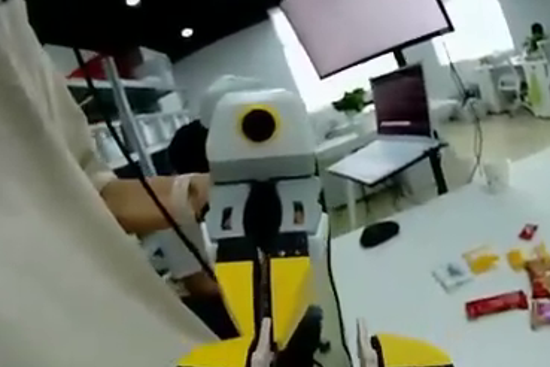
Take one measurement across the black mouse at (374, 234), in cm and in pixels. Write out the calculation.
Actual span ≈ 10.0 cm
Endpoints: (359, 242), (397, 223)
Span in the image = √((397 - 359)² + (242 - 223)²) = 42 px
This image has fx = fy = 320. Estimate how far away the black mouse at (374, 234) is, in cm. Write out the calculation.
Distance from the camera = focal length × actual span / span in the image = 320 × 10.0 / 42 = 76.2 cm
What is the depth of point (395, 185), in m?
3.110
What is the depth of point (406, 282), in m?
0.546
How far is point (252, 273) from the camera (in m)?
0.159
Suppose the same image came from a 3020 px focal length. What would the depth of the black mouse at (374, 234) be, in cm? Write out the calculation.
Distance from the camera = focal length × actual span / span in the image = 3020 × 10.0 / 42 = 719.0 cm
